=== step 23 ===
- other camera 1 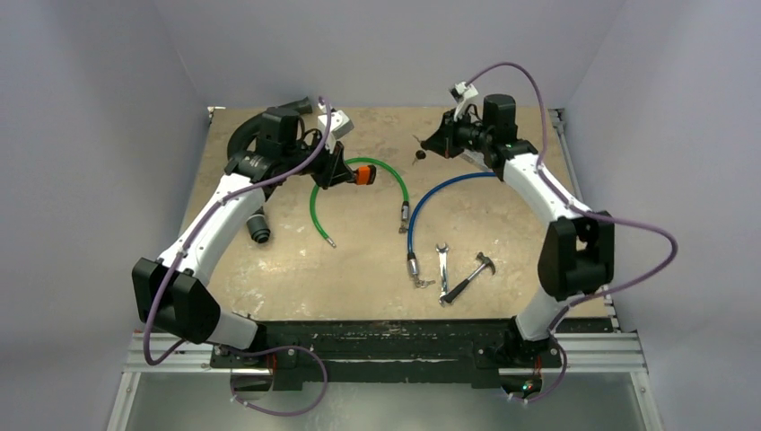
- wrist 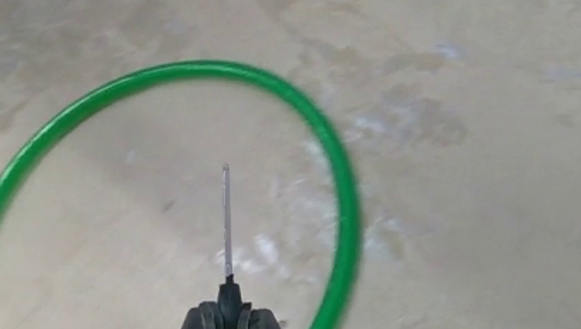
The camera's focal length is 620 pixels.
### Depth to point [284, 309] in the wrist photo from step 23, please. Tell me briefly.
36.4 cm or so.

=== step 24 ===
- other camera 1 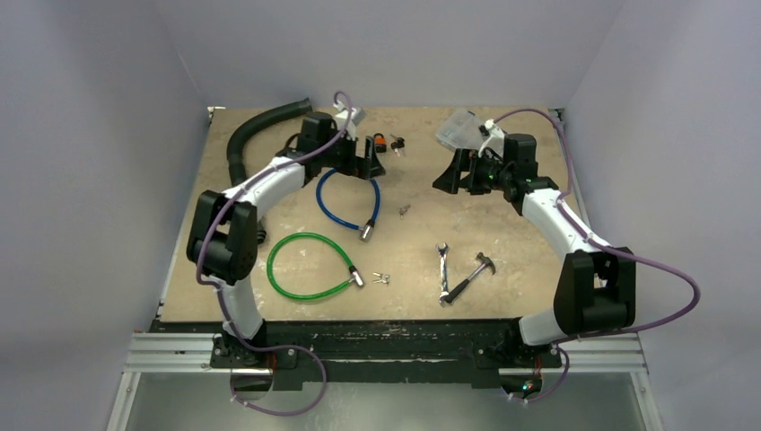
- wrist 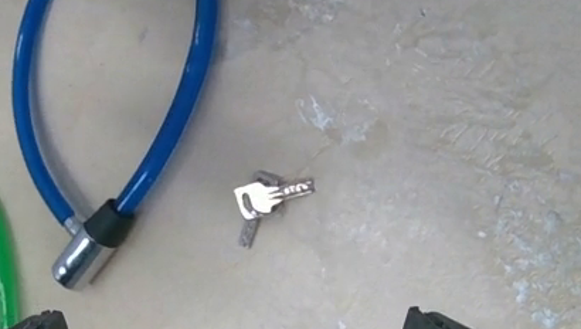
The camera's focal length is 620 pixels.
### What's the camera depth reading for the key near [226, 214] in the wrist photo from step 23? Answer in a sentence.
I'd estimate 38.8 cm.

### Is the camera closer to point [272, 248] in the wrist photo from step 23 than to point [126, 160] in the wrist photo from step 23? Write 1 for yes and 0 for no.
1

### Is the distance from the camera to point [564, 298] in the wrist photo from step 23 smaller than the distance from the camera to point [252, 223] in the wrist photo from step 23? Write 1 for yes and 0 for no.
1

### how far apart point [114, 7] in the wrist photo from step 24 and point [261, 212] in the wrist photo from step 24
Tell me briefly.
Just about 18.6 cm.

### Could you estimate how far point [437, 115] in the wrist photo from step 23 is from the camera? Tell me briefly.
Roughly 39.0 cm.

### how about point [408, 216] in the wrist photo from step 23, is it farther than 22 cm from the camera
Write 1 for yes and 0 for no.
1

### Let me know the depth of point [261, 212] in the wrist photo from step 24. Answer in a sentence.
The depth is 33.1 cm.

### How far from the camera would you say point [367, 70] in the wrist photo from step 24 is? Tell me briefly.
31.5 cm or so.

